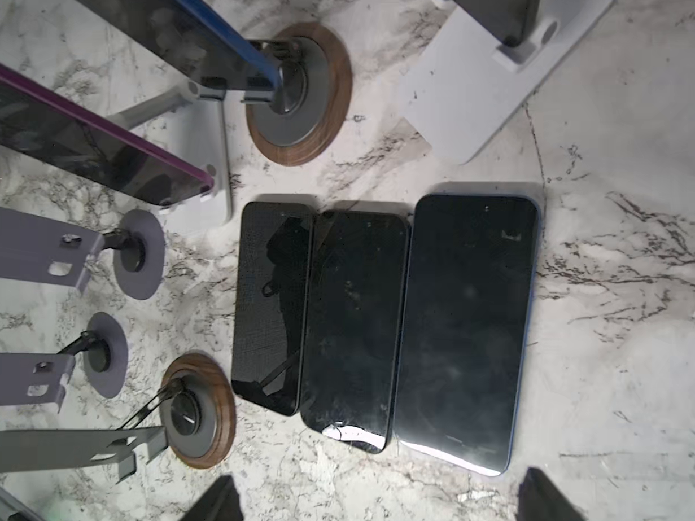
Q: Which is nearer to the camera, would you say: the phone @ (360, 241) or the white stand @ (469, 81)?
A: the white stand
